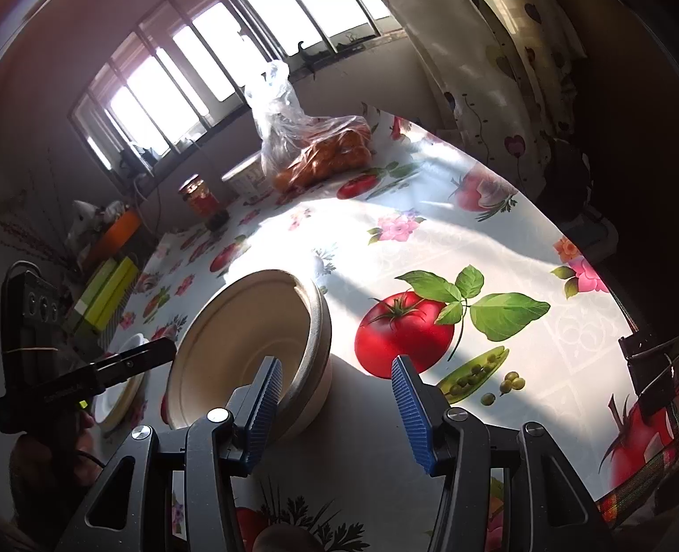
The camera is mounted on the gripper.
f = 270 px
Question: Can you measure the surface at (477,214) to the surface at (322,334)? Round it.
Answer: 7 in

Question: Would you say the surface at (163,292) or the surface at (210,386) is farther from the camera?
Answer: the surface at (163,292)

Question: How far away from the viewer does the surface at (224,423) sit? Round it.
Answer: 3 in

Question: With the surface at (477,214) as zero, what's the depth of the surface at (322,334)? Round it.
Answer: -3 in

